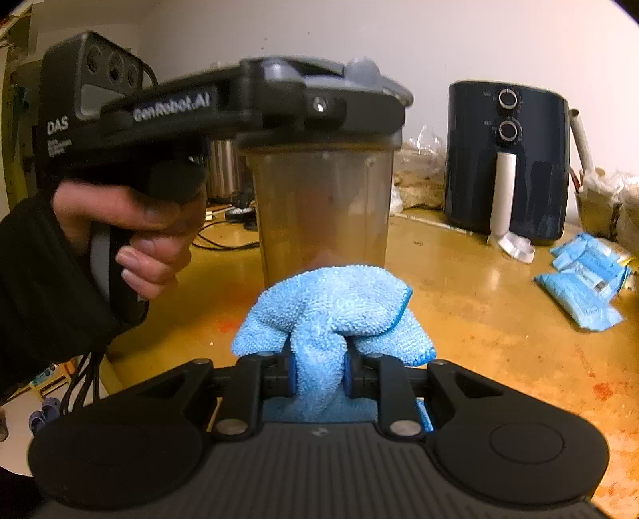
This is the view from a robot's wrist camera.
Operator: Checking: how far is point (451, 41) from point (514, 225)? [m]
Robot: They're about 0.716 m apart.
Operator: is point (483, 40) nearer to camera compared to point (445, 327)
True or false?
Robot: false
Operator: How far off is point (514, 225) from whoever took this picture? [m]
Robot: 0.433 m or so.
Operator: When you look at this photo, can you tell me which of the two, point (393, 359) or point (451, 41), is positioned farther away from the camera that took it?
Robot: The farther one is point (451, 41).
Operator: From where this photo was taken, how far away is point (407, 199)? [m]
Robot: I'd estimate 0.683 m.
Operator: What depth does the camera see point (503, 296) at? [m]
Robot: The camera is 0.292 m from point (503, 296).
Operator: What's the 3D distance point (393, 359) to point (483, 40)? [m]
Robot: About 1.046 m apart.
